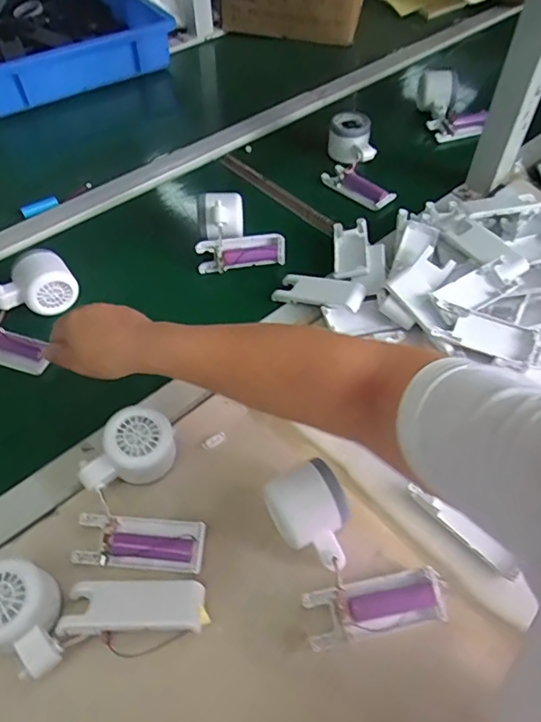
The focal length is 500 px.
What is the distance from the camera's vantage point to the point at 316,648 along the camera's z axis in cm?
36.8

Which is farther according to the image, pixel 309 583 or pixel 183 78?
pixel 183 78

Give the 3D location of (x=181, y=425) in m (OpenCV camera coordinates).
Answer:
(-0.086, 0.062, 0.488)

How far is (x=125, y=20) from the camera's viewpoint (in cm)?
100.0

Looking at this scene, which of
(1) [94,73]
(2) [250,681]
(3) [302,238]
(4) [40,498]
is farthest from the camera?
(1) [94,73]

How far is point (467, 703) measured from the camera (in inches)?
14.21

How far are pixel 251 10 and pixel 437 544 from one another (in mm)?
1009

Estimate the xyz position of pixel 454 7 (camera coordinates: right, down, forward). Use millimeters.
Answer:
(373, -717, 1025)

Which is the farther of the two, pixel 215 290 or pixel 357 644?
pixel 215 290

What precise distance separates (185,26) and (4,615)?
1.064 meters

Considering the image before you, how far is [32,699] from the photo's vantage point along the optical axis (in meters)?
0.360

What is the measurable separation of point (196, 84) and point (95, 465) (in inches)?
37.03

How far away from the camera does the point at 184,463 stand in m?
0.471

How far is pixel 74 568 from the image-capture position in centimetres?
40.7

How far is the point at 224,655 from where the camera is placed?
1.229 feet

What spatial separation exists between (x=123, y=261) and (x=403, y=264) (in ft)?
1.093

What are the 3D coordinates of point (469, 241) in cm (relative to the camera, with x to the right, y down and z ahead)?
(23.2, -13.9, 59.0)

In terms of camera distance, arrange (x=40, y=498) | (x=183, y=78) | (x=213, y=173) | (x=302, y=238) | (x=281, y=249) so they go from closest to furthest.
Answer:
(x=40, y=498) → (x=281, y=249) → (x=302, y=238) → (x=213, y=173) → (x=183, y=78)

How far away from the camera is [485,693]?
36.3 centimetres

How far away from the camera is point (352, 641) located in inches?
14.82

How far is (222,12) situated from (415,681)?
44.59 inches

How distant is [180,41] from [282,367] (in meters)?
0.947

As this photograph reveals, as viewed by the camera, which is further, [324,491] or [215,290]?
[215,290]
